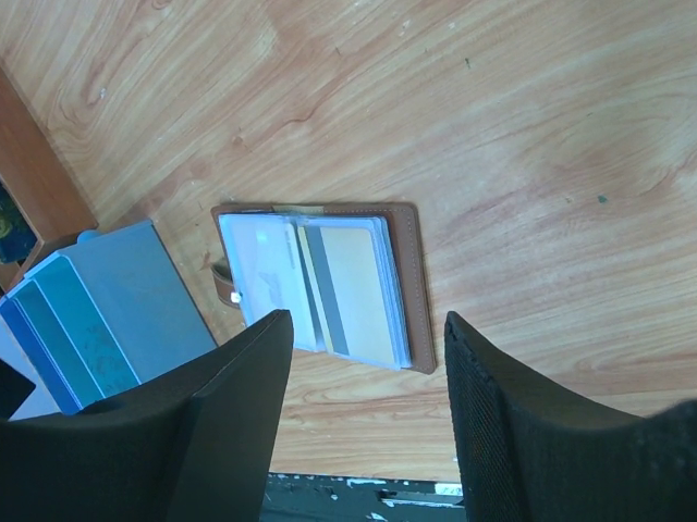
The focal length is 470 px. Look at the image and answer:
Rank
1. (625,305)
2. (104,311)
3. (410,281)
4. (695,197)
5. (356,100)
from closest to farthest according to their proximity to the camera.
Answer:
1. (695,197)
2. (625,305)
3. (356,100)
4. (410,281)
5. (104,311)

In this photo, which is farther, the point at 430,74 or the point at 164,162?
the point at 164,162

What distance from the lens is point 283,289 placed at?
12.13 inches

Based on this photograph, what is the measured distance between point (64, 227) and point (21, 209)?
0.034m

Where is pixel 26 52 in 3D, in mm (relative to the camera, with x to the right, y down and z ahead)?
(-267, -174, 407)

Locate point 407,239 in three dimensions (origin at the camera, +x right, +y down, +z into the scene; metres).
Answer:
(0.032, -0.011, 0.249)

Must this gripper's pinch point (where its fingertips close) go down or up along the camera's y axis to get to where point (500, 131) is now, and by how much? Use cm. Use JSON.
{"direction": "up", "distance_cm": 7.6}

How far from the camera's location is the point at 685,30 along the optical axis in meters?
0.150

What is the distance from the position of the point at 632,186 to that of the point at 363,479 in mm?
293

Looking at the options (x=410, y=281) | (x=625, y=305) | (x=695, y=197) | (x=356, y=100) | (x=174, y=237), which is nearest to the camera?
(x=695, y=197)

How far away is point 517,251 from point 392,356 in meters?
0.099

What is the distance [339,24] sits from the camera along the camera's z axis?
8.93 inches

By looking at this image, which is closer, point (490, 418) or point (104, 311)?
point (490, 418)

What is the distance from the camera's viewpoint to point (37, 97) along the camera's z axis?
42.5 cm

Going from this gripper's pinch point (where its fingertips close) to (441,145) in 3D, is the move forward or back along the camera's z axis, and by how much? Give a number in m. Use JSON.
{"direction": "forward", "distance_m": 0.070}

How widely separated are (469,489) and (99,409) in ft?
0.235

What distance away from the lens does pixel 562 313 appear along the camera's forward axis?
0.215m

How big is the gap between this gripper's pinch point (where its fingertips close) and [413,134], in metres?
0.114

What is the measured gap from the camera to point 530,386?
0.083m

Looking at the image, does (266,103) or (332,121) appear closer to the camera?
(332,121)

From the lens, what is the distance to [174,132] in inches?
13.15

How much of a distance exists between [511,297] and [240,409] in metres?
0.168

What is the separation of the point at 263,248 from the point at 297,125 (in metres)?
0.083

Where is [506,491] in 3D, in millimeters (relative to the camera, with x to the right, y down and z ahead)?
(24, 34, 68)

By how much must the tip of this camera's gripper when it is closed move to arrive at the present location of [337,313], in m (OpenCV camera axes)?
(-0.011, 0.013, 0.139)

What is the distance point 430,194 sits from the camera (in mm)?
233

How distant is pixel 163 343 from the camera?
1.210 ft
